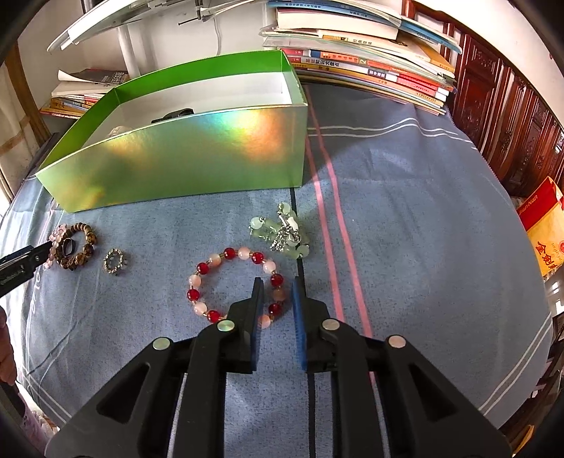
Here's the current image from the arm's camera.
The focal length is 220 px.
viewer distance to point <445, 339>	4.0 inches.
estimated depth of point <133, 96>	9.4 inches.
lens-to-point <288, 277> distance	5.3 inches.
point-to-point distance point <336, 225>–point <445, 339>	4.7 inches.
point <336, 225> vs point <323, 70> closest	Point <336, 225>.
